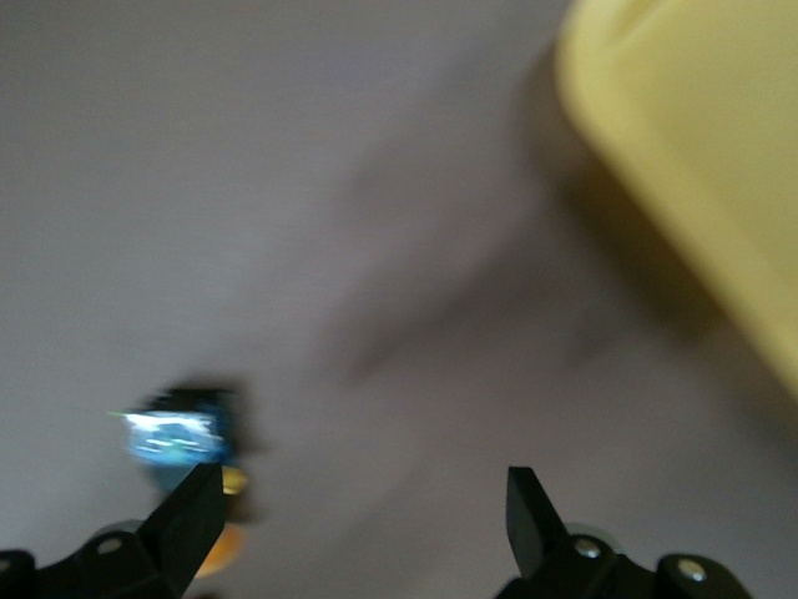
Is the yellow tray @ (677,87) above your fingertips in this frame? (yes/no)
Yes.
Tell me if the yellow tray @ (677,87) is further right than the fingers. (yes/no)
Yes.
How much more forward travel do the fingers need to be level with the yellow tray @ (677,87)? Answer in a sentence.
Moving straight along its axis, the tool tip reaches the level of the yellow tray @ (677,87) after 5.2 cm.
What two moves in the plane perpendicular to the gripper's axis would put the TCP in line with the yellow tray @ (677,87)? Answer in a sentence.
In the tool frame, pointing the fingers straight at the yellow tray @ (677,87) calls for a shift of 12.7 cm right and 14.4 cm up.
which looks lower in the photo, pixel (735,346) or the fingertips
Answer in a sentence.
In the photo, the fingertips appear lower than pixel (735,346).
